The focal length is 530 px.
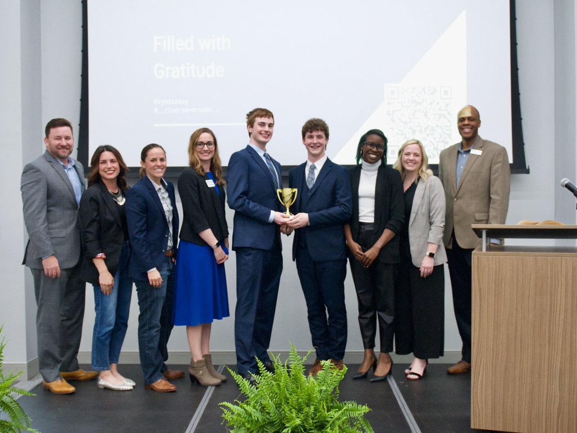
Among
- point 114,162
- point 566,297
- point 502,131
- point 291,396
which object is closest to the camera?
point 291,396

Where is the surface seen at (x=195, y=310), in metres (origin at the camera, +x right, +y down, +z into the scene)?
(-0.58, 0.59, 3.29)

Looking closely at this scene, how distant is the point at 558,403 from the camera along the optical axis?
2343mm

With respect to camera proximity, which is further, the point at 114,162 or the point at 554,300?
the point at 114,162

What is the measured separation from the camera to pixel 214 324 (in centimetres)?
428

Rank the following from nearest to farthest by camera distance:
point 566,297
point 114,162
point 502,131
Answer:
point 566,297, point 114,162, point 502,131

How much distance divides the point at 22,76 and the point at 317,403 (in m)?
3.46

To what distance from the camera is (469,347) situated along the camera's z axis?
3.70 m

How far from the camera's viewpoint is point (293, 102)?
416 cm

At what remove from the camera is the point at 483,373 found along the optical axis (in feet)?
8.01

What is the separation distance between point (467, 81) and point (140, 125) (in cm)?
258

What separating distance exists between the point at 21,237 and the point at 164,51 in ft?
5.86

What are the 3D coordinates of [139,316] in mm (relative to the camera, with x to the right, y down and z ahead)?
(-934, 627, 3306)

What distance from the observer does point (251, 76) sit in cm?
418

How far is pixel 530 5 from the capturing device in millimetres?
4188

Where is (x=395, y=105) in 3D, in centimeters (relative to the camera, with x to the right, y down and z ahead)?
(83, -87, 415)

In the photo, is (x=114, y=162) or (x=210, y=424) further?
(x=114, y=162)

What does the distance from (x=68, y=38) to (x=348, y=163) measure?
96.6 inches

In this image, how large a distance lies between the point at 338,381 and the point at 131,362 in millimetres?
2930

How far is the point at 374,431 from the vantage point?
268 centimetres

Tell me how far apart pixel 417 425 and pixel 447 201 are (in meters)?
1.55

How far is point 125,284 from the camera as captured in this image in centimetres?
341

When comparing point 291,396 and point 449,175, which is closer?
point 291,396
